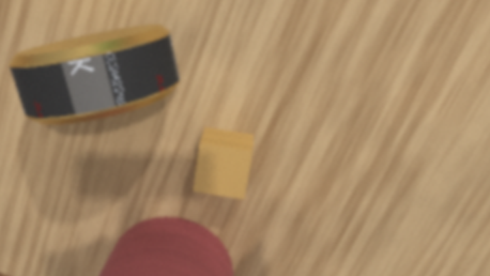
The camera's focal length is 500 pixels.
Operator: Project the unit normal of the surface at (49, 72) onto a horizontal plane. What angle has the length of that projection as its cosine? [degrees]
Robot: 78°
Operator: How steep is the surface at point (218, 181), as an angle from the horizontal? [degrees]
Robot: 0°
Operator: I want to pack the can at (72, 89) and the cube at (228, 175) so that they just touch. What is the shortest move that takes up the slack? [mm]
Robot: 36 millimeters
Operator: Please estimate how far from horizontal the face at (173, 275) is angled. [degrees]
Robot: 89°
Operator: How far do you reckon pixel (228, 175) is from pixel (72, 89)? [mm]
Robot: 108 millimeters
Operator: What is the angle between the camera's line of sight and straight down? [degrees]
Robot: 19°
